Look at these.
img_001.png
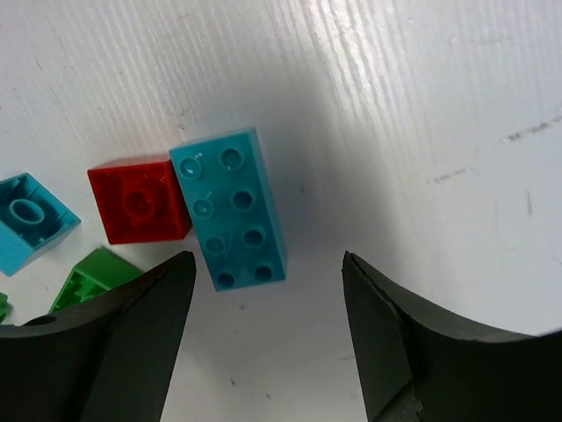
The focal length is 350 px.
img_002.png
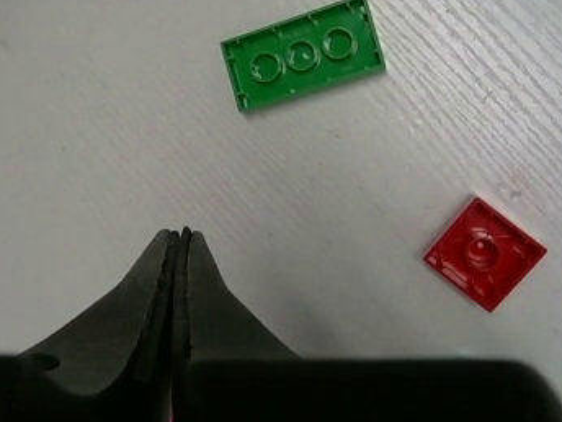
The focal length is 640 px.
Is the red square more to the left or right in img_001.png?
Left
